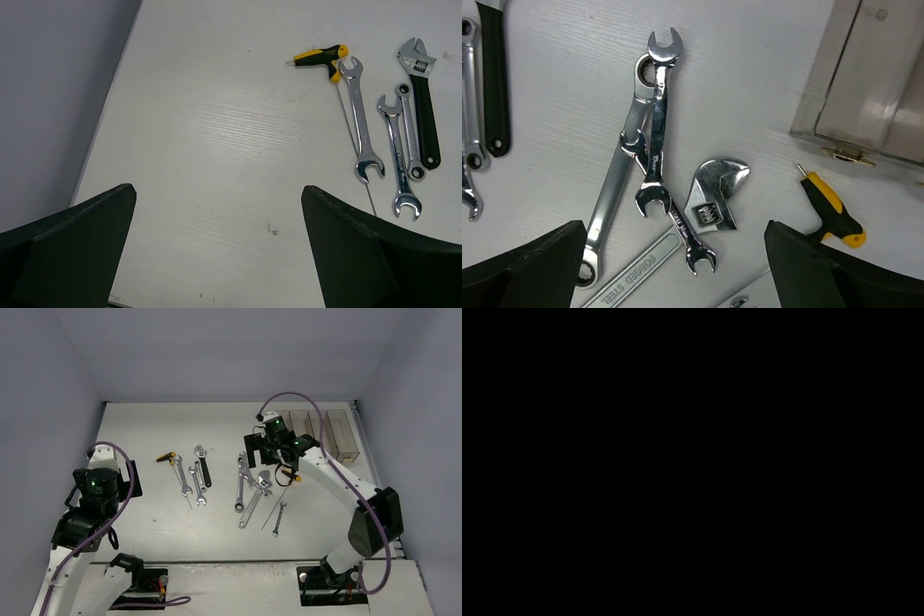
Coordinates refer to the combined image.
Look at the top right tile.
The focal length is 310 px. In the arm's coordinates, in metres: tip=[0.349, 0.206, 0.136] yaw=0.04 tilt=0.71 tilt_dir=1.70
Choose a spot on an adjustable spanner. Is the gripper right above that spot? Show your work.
Adjustable spanner: at (715, 194)
Spot straight below the gripper: (687, 186)
Error right in the image ≈ 0.025 m
Error up in the image ≈ -0.005 m
Image right, in the arm's axes = (cos(yaw), sin(yaw)) = (cos(0.04), sin(0.04)) = (0.999, 0.040)
Image up, in the arm's axes = (-sin(yaw), cos(yaw)) = (-0.040, 0.999)
Move = error right × image right + error up × image up = 0.025 × (0.999, 0.040) + (-0.005) × (-0.040, 0.999) = (0.025, -0.004) m
Goal = tip + move = (0.349, 0.206) + (0.025, -0.004) = (0.374, 0.202) m
Length of the move = √(0.025² + (-0.004)²) = 0.025 m
Lined up (within 0.02 m)? 0.025 ≥ 0.02, so no
